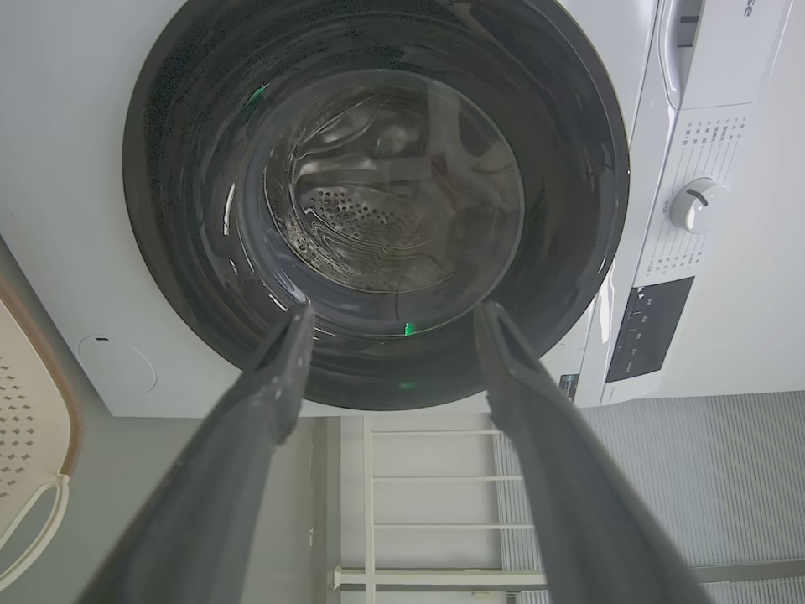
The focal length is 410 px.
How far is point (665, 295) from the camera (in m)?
0.51
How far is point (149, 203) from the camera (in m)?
0.41
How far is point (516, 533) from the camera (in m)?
1.75
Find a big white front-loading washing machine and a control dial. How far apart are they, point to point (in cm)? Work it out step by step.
Big white front-loading washing machine: pixel (241, 158), depth ≈ 42.3 cm
Control dial: pixel (696, 210), depth ≈ 42.5 cm
Difference in the image plane ≈ 47.7 cm
Depth difference = 42.5 - 42.3 = 0.2 cm
Total distance = √(difference in the image plane² + depth difference²) = √(47.7² + 0.2²) = 47.7 cm
